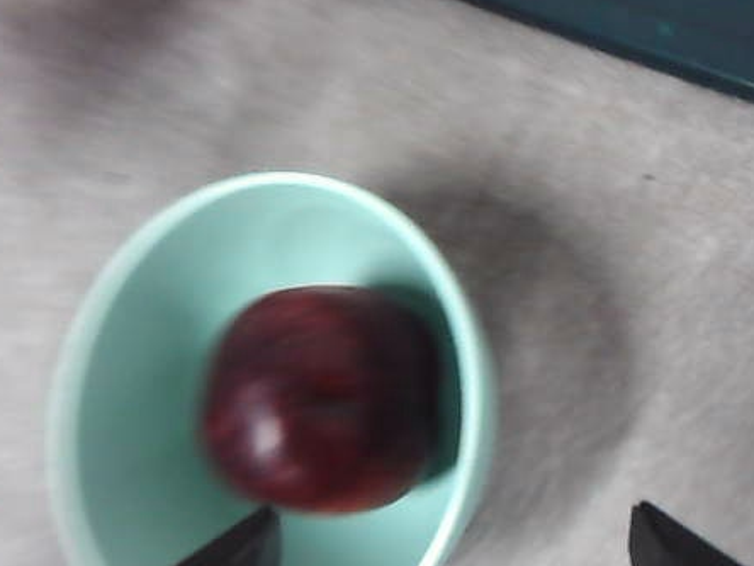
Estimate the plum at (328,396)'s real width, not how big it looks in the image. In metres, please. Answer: 0.057
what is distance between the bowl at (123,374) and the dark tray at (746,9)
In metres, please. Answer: 0.189
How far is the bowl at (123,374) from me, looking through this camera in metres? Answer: 0.201
